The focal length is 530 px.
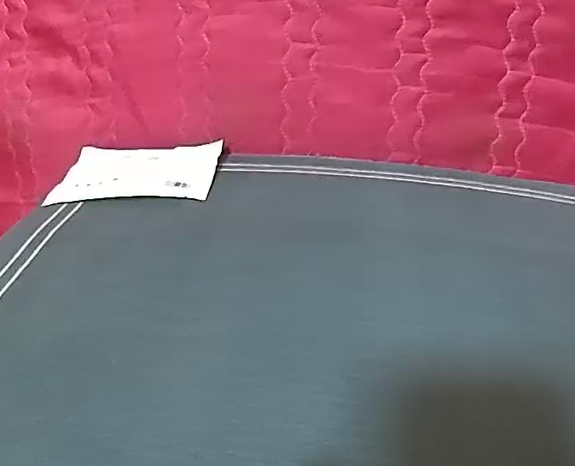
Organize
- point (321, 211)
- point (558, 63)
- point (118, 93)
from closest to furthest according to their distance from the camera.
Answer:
point (321, 211) < point (558, 63) < point (118, 93)

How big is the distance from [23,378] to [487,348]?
0.813ft

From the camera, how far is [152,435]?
0.698 feet

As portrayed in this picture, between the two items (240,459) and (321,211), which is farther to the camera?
(321,211)

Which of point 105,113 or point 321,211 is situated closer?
point 321,211

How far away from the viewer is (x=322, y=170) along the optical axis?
477mm

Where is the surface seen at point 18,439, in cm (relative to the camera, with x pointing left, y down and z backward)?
(12.8, 8.7, -20.8)

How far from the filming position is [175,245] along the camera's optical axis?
0.362 m

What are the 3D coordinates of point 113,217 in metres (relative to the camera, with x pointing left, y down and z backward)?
(0.137, -0.017, -0.404)

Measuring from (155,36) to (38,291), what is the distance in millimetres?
282

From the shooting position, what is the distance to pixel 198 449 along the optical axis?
207mm

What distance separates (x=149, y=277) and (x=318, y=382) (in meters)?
0.139

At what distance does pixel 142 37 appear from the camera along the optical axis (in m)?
0.484

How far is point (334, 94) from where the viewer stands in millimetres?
486

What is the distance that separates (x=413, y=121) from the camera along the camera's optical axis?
48.6cm

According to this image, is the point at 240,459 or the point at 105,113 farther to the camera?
the point at 105,113

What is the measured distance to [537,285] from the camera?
0.321m

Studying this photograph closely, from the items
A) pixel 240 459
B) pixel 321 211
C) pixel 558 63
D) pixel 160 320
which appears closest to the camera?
pixel 240 459

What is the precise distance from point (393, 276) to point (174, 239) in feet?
0.504

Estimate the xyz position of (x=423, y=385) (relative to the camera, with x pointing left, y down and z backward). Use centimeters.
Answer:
(-6.5, 7.3, -24.0)

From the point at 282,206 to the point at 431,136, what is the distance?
174mm

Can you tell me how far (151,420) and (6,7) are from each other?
0.492 metres

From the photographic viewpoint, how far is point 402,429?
8.48 inches
